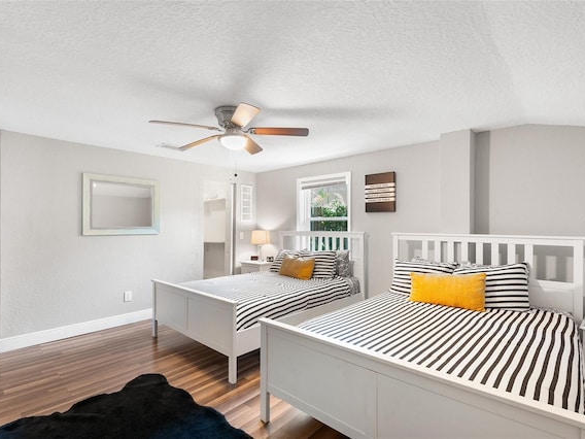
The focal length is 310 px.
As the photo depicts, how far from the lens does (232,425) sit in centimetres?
204

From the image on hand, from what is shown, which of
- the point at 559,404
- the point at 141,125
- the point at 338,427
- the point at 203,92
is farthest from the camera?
the point at 141,125

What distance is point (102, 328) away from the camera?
13.0ft

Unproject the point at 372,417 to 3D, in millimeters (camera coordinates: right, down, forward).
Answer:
(397, 984, 1534)

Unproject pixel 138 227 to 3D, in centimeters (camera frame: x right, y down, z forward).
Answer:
(-210, 11, 430)

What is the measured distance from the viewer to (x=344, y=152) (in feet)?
13.7

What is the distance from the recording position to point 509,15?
137cm

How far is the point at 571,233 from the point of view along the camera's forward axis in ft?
9.06

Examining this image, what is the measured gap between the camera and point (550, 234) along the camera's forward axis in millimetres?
2874

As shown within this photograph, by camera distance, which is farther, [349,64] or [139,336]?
[139,336]

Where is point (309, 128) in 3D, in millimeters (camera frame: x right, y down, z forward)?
(177, -934, 3183)

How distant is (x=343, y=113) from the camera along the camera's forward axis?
2.76 meters

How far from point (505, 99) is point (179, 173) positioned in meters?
4.11

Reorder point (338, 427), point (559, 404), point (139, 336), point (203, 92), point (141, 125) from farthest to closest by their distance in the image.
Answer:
point (139, 336), point (141, 125), point (203, 92), point (338, 427), point (559, 404)

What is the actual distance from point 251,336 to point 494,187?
288 cm

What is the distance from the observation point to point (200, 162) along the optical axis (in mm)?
4890

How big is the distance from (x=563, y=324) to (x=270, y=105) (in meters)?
2.71

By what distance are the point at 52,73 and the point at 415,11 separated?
7.24 ft

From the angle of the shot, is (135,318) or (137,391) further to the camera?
(135,318)

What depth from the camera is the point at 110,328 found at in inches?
157

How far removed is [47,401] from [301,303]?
2156mm

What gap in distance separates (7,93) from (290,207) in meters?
3.63
